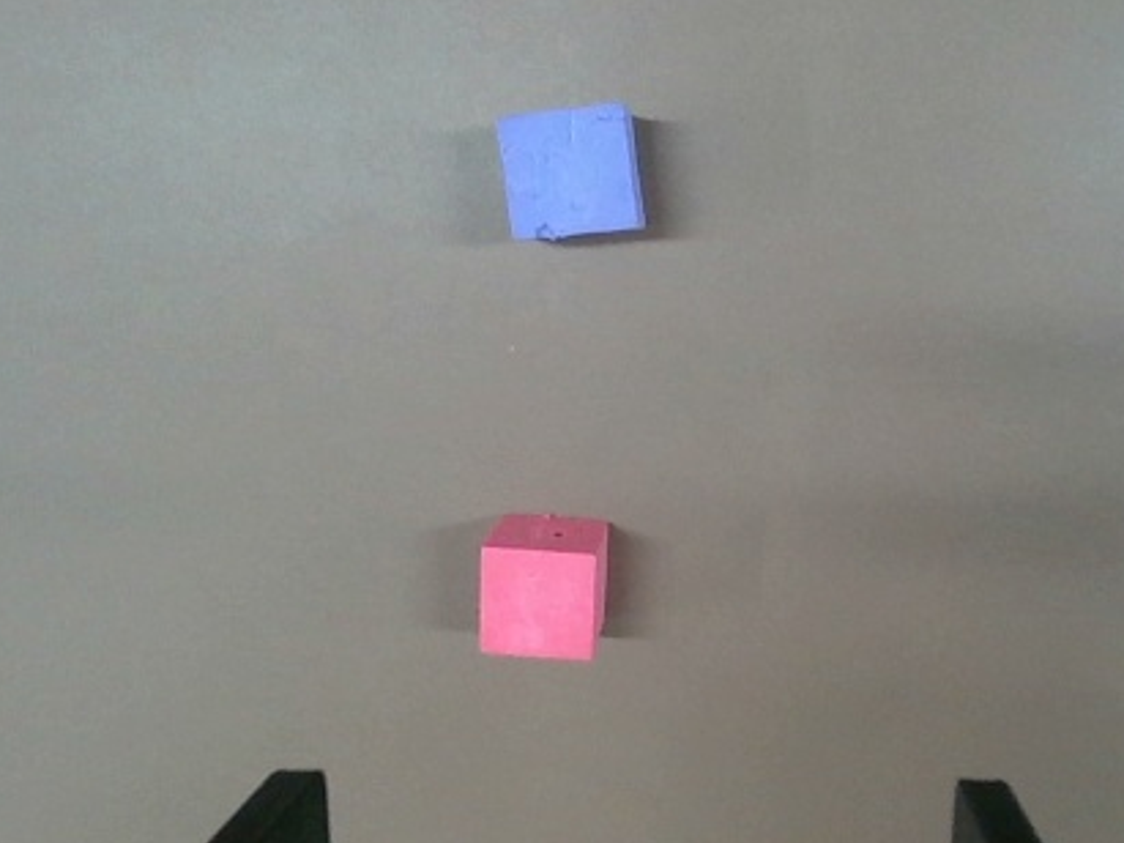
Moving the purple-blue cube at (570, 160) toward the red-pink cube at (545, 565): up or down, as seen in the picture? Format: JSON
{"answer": "down"}
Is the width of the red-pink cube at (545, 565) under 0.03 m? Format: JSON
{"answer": false}
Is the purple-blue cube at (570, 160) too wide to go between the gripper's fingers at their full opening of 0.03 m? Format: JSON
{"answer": true}
